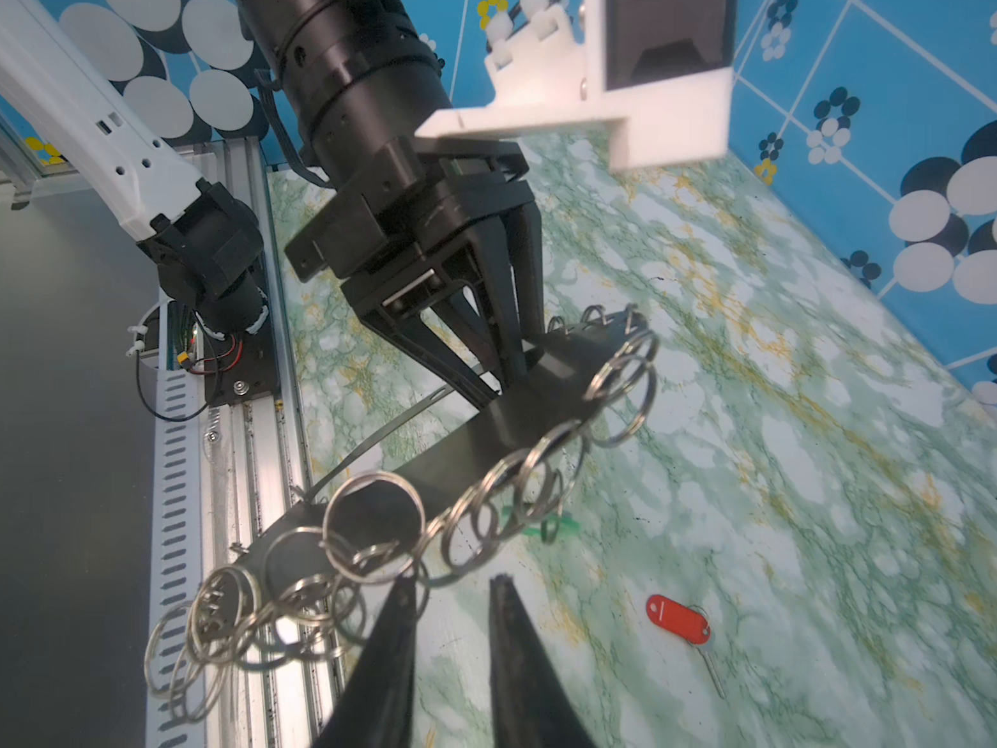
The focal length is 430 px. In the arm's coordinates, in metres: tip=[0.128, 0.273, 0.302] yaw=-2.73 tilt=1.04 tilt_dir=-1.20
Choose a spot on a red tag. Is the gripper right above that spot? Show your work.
Red tag: at (670, 616)
Going straight down, the gripper lands at: (418, 633)
Gap right in the image ~ 0.204 m
Gap up in the image ~ 0.012 m
Image right, in the arm's axes = (cos(yaw), sin(yaw)) = (cos(-2.73), sin(-2.73)) = (-0.916, -0.400)
Image up, in the arm's axes = (-sin(yaw), cos(yaw)) = (0.400, -0.916)
Move = gap right * image right + gap up * image up = 0.204 * (-0.916, -0.400) + 0.012 * (0.400, -0.916) = (-0.182, -0.093) m
New position = tip + move = (0.128, 0.273) + (-0.182, -0.093) = (-0.054, 0.180) m
Length of the move = sqrt((-0.182)**2 + (-0.093)**2) = 0.204 m
Lined up (within 0.02 m)? 0.204 >= 0.02, so no
